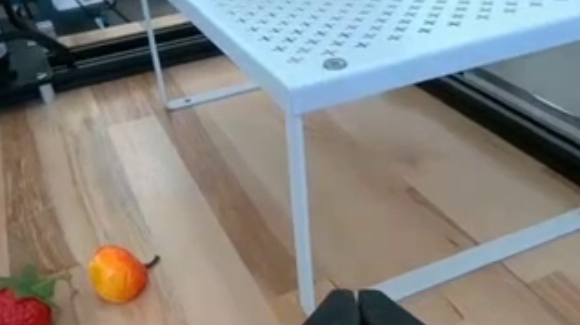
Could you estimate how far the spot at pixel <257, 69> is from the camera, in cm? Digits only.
25.7
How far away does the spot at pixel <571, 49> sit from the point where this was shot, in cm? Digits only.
285.4
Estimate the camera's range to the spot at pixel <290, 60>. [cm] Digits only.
25.1
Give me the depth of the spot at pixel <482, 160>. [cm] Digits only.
43.3
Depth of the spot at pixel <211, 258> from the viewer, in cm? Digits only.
36.0
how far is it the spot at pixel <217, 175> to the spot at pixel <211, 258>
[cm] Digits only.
9.7
